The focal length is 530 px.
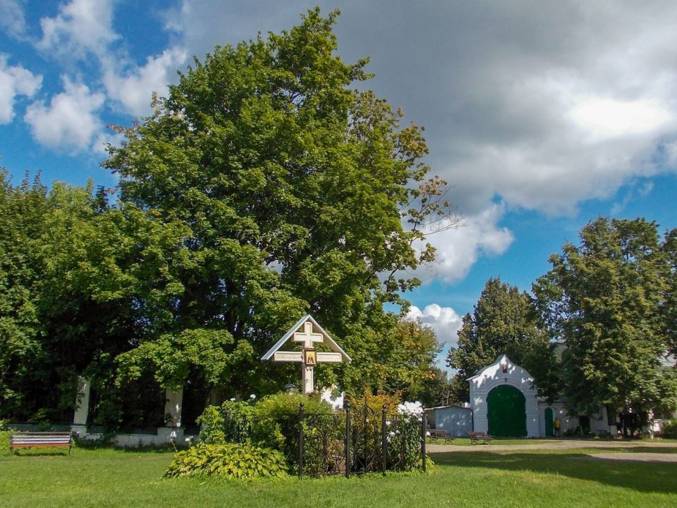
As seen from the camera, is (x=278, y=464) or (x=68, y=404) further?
(x=68, y=404)

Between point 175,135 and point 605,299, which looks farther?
point 605,299

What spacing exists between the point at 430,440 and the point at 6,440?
16.8 meters

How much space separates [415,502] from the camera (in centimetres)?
732

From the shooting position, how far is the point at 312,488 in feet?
27.2

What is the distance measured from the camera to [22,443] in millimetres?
14314

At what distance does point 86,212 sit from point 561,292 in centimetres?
2535

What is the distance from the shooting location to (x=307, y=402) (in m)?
10.1

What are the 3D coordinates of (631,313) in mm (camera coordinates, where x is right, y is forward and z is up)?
(15701, 28181, -3197)

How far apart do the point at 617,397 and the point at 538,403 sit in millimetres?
5527

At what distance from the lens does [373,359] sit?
18221 mm

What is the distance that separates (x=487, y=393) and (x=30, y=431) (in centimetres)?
2383

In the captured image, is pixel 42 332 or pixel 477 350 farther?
pixel 477 350

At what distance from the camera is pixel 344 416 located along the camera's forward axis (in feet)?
32.6

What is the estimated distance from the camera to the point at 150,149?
673 inches

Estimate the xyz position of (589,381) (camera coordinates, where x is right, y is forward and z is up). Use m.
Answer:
(13.51, 28.38, -6.84)

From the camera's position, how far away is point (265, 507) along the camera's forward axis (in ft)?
23.0

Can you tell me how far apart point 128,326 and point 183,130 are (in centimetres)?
714

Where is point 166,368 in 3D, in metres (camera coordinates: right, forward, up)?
(-4.78, 14.89, -3.18)

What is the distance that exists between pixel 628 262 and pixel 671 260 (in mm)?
2565

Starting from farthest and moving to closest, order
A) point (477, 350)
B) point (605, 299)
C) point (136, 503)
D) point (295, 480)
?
point (477, 350), point (605, 299), point (295, 480), point (136, 503)

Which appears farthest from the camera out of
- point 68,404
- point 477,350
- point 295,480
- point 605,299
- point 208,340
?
point 477,350

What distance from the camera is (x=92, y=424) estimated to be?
18369mm
